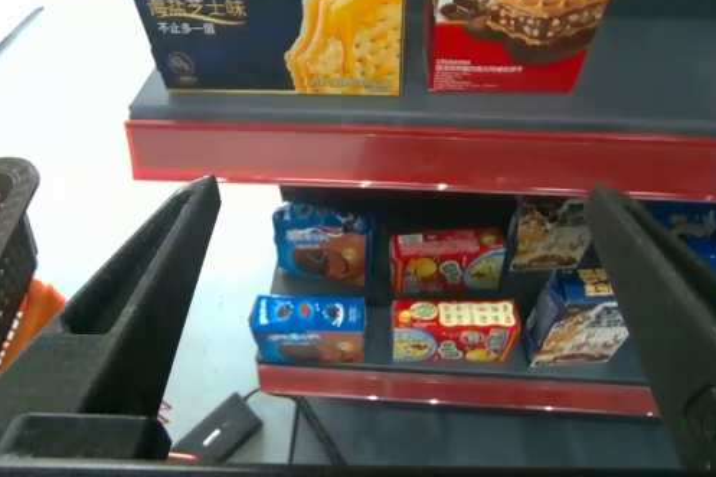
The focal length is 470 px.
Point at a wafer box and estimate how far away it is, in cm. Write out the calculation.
Position in the image: (516, 9)
Edges: (430, 25), (598, 25)
Apparent size = 598 - 430 = 168 px
Physical size ≈ 9.6 cm
Distance = focal length × physical size / apparent size = 470 × 9.6 / 168 = 26.9 cm
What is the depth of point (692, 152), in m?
0.278
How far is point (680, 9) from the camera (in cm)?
36.2
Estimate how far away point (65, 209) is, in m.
1.456
